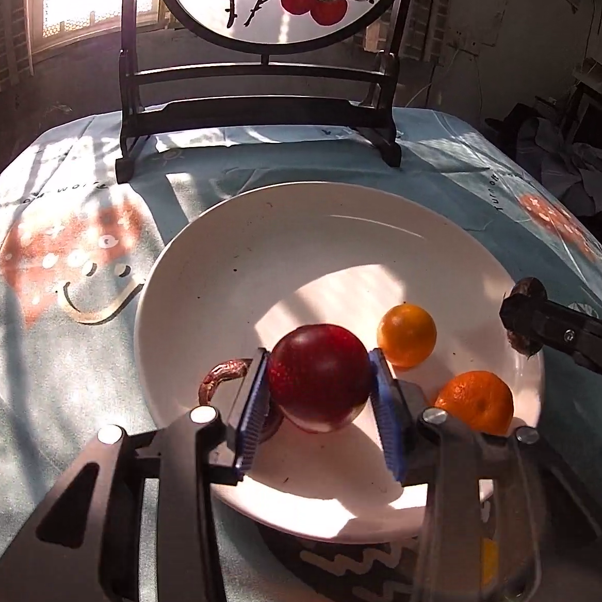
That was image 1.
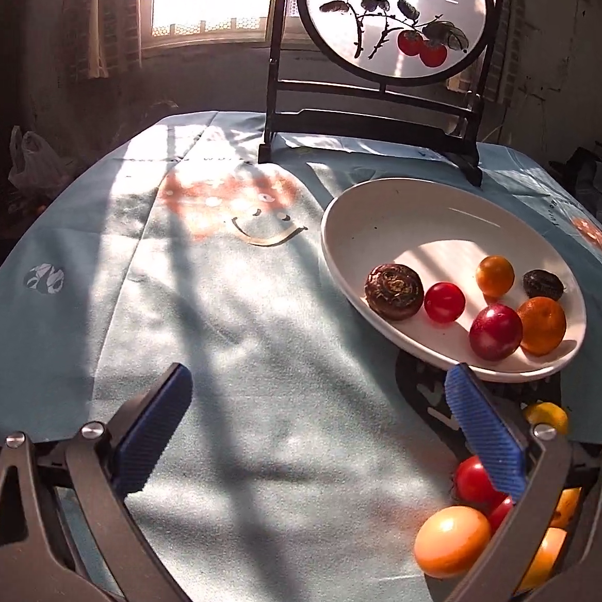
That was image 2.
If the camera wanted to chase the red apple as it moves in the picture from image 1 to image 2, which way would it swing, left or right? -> right
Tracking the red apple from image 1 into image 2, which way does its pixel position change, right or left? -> right
